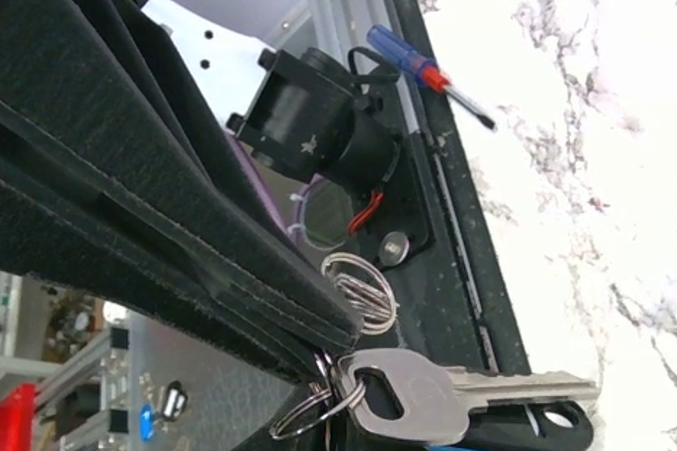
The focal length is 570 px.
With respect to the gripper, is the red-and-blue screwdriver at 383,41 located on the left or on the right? right
